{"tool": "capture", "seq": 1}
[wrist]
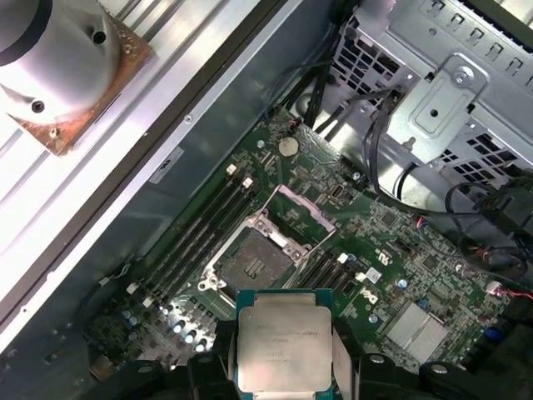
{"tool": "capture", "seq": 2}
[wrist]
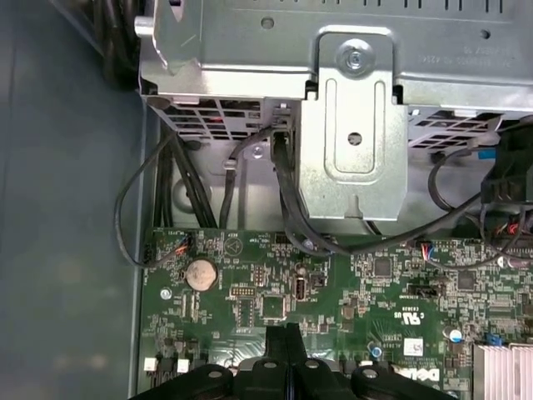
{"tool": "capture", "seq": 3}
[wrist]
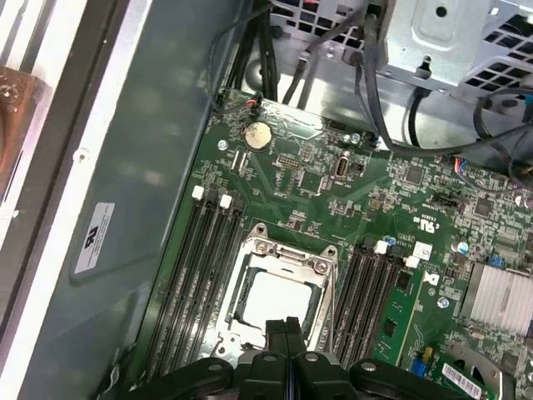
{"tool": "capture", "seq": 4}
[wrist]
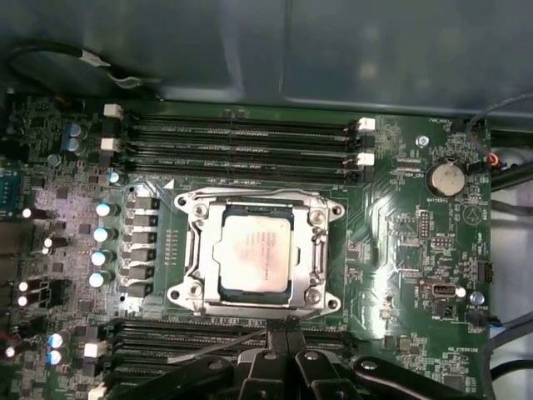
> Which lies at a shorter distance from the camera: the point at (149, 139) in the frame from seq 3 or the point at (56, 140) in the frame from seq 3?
the point at (56, 140) in the frame from seq 3
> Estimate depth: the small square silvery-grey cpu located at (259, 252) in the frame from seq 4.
19.1 centimeters
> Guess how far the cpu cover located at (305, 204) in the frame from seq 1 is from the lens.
33.0 centimeters
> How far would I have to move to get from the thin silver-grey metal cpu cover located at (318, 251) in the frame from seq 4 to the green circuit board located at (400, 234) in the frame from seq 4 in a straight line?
5.2 centimeters
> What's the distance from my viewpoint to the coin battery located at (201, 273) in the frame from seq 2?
21.7 centimeters
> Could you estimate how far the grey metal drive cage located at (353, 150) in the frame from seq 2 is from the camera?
14.5 centimeters
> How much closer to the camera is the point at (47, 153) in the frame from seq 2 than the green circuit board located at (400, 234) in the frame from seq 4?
8.3 centimeters
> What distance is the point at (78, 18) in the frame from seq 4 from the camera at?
13.4 centimeters
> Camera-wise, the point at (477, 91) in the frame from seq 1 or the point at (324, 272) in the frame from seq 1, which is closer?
the point at (477, 91) in the frame from seq 1
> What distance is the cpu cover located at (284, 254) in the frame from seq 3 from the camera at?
24.2 centimeters
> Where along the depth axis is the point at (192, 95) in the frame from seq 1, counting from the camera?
18.4 centimeters
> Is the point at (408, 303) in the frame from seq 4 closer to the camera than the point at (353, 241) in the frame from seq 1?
yes
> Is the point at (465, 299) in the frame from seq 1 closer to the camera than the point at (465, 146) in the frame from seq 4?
no
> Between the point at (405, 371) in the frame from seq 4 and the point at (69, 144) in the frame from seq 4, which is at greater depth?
the point at (69, 144) in the frame from seq 4
